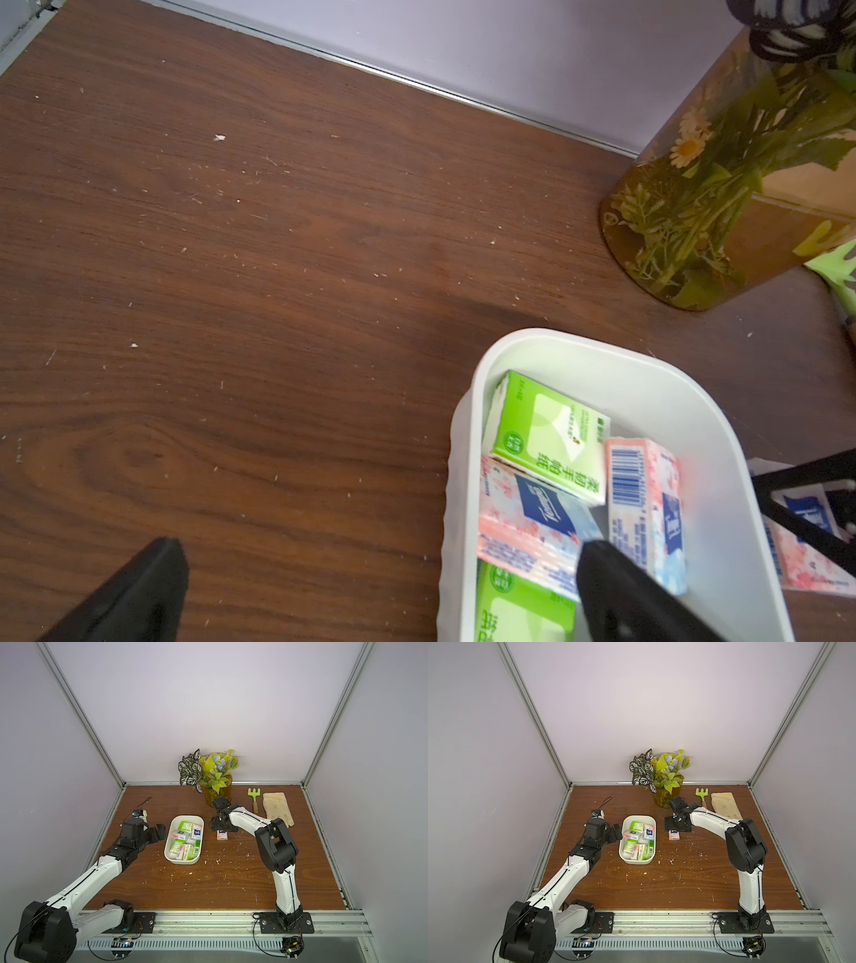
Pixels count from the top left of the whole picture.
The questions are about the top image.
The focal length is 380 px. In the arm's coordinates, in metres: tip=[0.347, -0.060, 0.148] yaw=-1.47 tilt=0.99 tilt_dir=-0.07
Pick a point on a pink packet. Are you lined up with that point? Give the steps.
Pink packet: pixel (529, 515)
Going straight down, the gripper lands at: (330, 552)
Offset right in the image ≈ 0.094 m
Offset up in the image ≈ 0.015 m
Image right, in the arm's axes = (cos(yaw), sin(yaw)) = (cos(-1.47), sin(-1.47)) = (0.101, -0.995)
Image up, in the arm's axes = (-sin(yaw), cos(yaw)) = (0.995, 0.101)
Move = offset right × image right + offset up × image up = 0.094 × (0.101, -0.995) + 0.015 × (0.995, 0.101) = (0.024, -0.092) m
New position = tip + move = (0.347, -0.060) + (0.024, -0.092) = (0.371, -0.152) m
Length of the move = √(0.024² + (-0.092)²) = 0.095 m
Lined up (within 0.02 m)? 0.095 ≥ 0.02, so no
